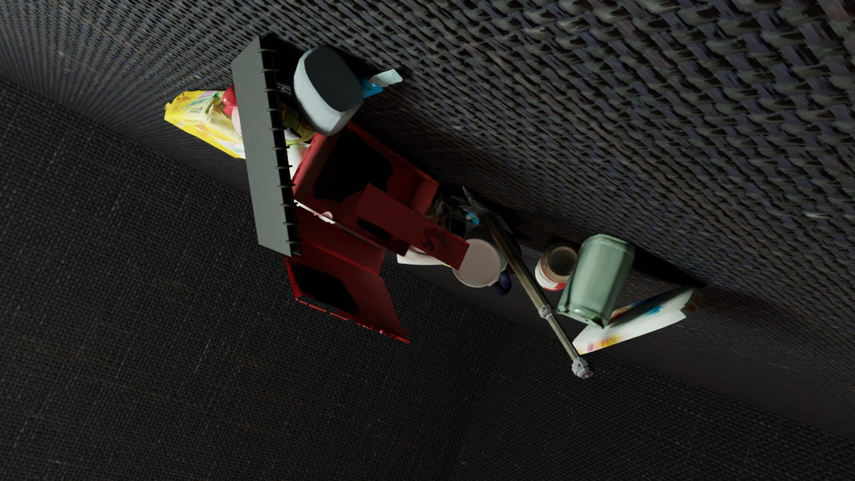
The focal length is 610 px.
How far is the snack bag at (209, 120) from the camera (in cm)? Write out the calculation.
Opposite edges: (164, 108), (244, 151)
True span ≈ 15.3 cm
Span in the image = sqrt((244 - 164)^2 + (151 - 108)^2) = 91 px
Depth = focal length * true span / span in the image = 610 * 15.3 / 91 = 102.6 cm
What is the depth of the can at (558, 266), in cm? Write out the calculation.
Opposite edges: (567, 242), (544, 289)
True span ≈ 8.9 cm
Span in the image = sqrt((567 - 544)^2 + (289 - 242)^2) = 52 px
Depth = focal length * true span / span in the image = 610 * 8.9 / 52 = 104.4 cm
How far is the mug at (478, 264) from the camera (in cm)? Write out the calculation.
Opposite edges: (481, 225), (481, 288)
True span ≈ 10.1 cm
Span in the image = 288 - 225 = 63 px
Depth = focal length * true span / span in the image = 610 * 10.1 / 63 = 97.8 cm
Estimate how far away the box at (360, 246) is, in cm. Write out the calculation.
Opposite edges: (371, 135), (337, 317)
True span ≈ 25.8 cm
Span in the image = sqrt((371 - 337)^2 + (317 - 135)^2) = 185 px
Depth = focal length * true span / span in the image = 610 * 25.8 / 185 = 85.1 cm
